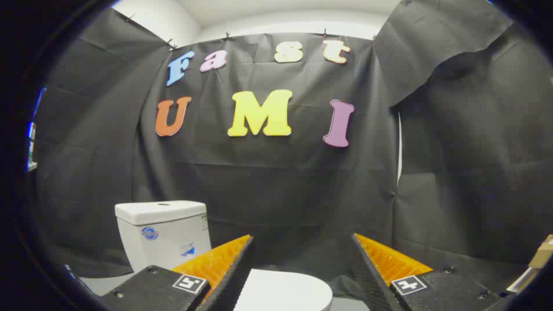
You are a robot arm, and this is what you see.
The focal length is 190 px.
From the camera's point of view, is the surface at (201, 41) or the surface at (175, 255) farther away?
the surface at (201, 41)
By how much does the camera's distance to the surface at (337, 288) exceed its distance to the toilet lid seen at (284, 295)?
43.3 cm
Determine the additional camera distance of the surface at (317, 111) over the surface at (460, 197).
65.6 cm
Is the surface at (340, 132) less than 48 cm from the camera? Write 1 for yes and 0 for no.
0
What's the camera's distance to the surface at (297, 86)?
106.7 cm
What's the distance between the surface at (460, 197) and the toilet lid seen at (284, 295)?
72.5 cm
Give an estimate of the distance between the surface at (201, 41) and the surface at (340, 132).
147.6 cm
